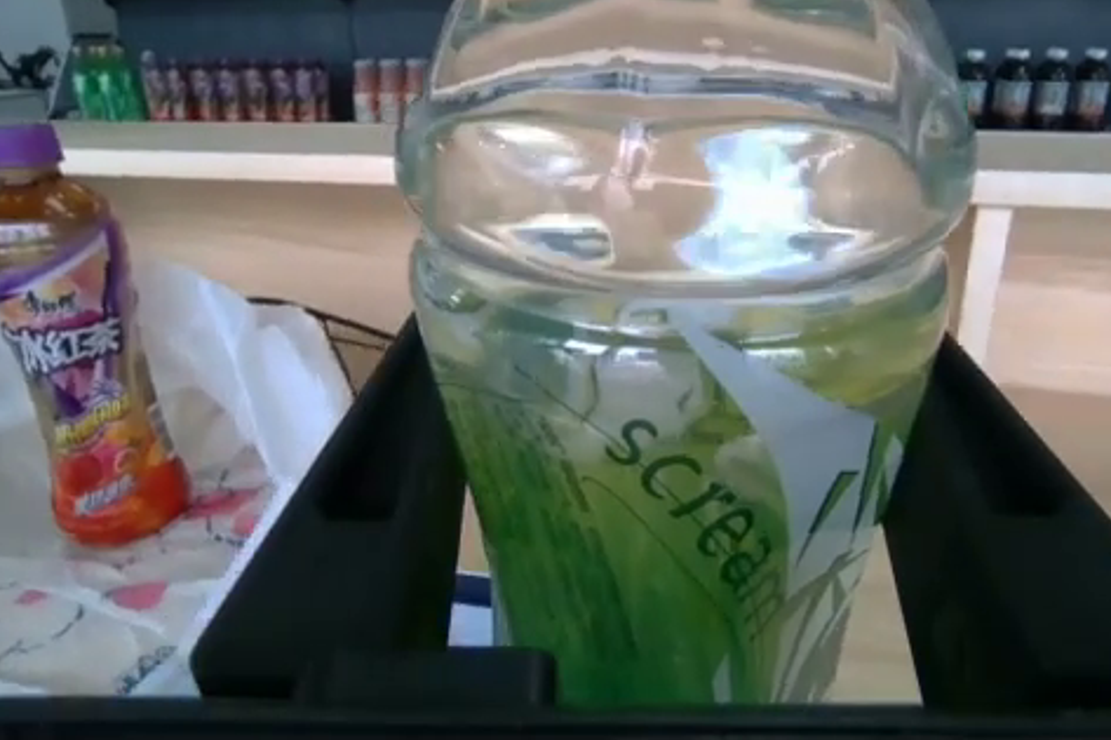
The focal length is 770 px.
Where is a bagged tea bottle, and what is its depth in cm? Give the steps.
Position in the image: (71, 365)
Endpoints: (5, 127), (142, 539)
Span in pixels = √((142 − 5)² + (539 − 127)²) = 434 px
Physical span ≈ 21.8 cm
Depth = focal length × physical span / span in pixels = 770 × 21.8 / 434 = 38.7 cm
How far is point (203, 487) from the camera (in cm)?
45.1
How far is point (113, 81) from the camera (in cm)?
187.1
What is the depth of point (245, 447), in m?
0.456
